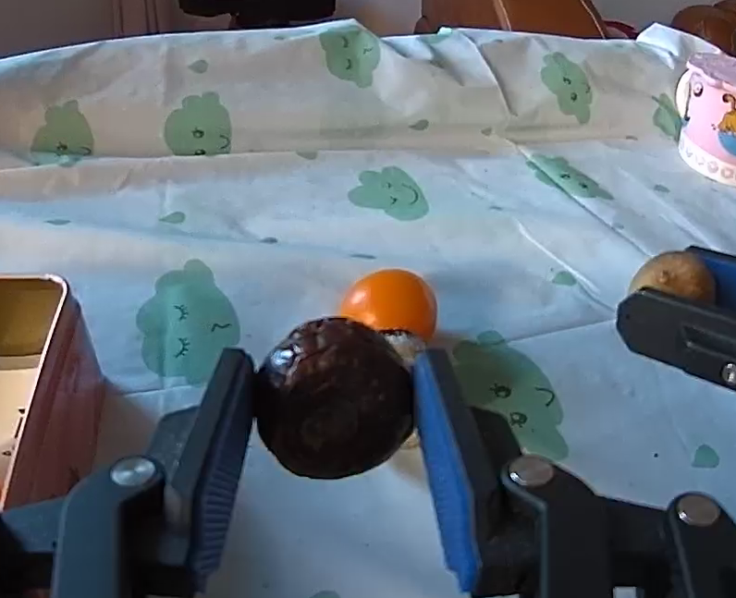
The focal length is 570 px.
distance from camera to the surface at <403, 120> in centimeters?
Answer: 37.0
distance camera the surface at <342, 465>
(Unit: centimeters)
Answer: 12.1
How much distance separates the camera from the surface at <36, 383> in centimeters?
Answer: 13.6
For the log: distance between the surface at <398, 57> and the surface at <36, 383> in centimeters?
Answer: 33.1
distance from camera to the surface at <475, 311> in centimeters?
Answer: 24.9
Please tell me the depth of the surface at <357, 311> as seen from the camera. (Unit: centimeters)
Answer: 21.1
How far back from the lens is the surface at <644, 577> in centimeters?
Answer: 7.0
What is the distance between the surface at <644, 577> and the surface at <475, 311>, measured point to point in centimeters?
Answer: 18.3
